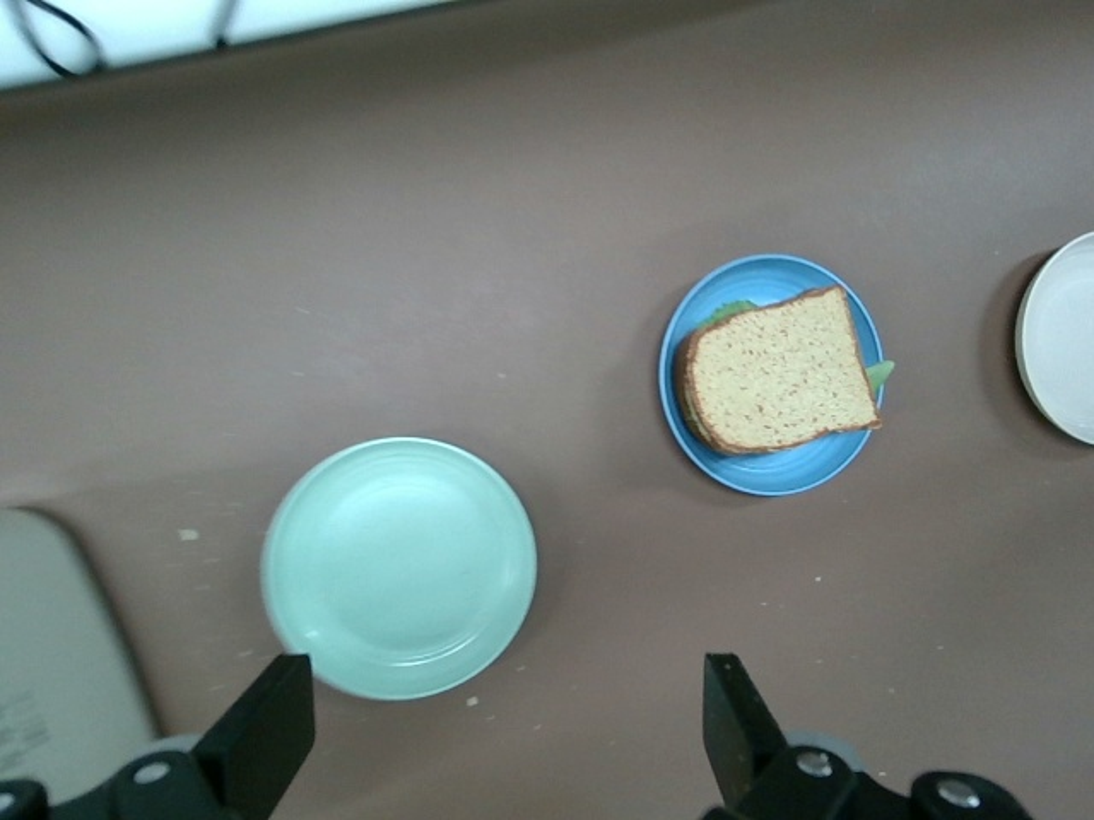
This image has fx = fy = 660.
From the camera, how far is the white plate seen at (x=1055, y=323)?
24 in
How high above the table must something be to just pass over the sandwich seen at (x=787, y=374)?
3 in
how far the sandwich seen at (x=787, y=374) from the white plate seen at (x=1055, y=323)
12 in
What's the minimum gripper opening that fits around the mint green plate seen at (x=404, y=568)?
8 in
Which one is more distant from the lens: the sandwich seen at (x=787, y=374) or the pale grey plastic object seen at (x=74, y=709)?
The sandwich
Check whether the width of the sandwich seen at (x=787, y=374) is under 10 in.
Yes
